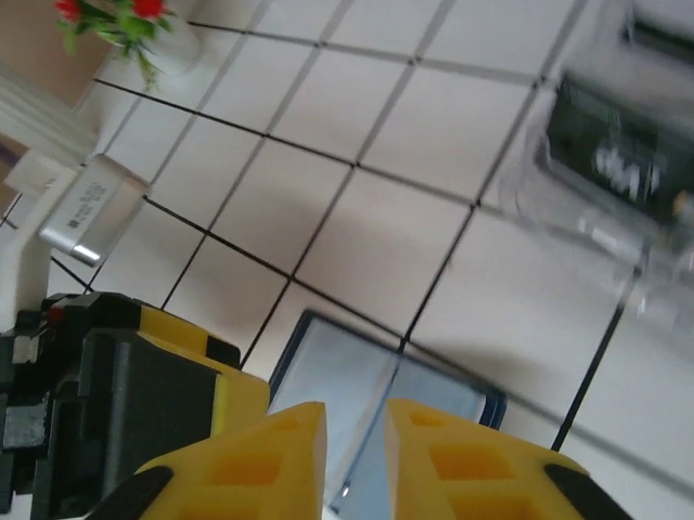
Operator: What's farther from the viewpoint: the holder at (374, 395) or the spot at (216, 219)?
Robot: The spot at (216, 219)
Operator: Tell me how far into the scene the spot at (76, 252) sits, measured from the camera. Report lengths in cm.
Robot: Roughly 17 centimetres
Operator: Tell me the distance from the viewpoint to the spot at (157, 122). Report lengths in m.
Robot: Roughly 0.45 metres
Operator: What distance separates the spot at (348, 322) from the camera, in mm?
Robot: Roughly 292 millimetres
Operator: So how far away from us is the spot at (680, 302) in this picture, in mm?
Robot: Roughly 221 millimetres
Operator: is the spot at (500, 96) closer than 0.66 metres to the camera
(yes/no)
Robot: Yes
